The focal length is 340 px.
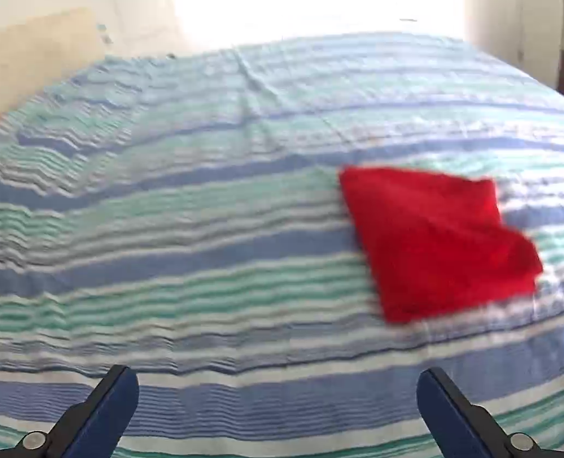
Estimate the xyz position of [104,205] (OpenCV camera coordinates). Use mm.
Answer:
(-322, -51, 555)

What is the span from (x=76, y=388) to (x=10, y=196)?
1.609 ft

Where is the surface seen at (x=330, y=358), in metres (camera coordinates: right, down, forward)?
(0.044, 0.116, 0.287)

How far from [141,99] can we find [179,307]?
935 mm

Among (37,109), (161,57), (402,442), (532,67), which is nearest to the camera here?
(402,442)

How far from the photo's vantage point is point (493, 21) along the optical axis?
188.1 centimetres

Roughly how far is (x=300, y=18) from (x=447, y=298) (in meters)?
2.236

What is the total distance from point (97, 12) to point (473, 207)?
7.628 feet

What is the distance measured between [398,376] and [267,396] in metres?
0.117

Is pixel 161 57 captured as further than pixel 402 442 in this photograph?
Yes

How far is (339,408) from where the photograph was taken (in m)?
0.249

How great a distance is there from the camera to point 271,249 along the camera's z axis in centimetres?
41.3

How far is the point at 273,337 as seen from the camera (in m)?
0.313

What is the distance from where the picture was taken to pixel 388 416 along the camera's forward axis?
9.25 inches

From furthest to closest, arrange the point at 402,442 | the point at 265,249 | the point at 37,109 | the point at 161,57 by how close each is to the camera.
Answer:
the point at 161,57 > the point at 37,109 > the point at 265,249 > the point at 402,442

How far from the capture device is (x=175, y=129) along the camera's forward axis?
0.768 metres

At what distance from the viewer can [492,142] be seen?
1.813 ft

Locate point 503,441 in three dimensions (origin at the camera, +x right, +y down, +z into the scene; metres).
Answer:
(0.058, 0.053, 0.060)

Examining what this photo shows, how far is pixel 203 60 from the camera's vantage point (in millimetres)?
1380

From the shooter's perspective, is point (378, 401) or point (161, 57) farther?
point (161, 57)

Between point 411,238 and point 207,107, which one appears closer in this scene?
point 411,238

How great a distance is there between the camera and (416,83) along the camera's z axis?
0.821 meters

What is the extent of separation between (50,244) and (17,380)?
0.268 metres
